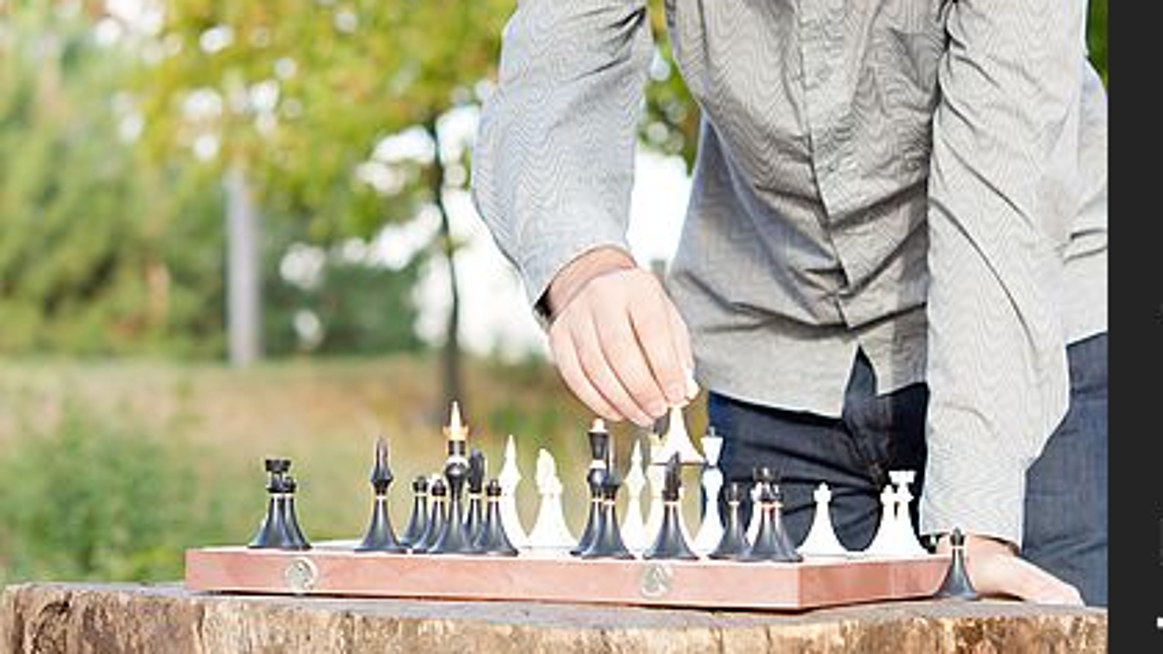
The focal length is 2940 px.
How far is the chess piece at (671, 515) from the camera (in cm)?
276.8
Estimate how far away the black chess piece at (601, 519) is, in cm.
280.3
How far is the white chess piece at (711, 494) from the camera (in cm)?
292.2
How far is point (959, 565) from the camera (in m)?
2.947
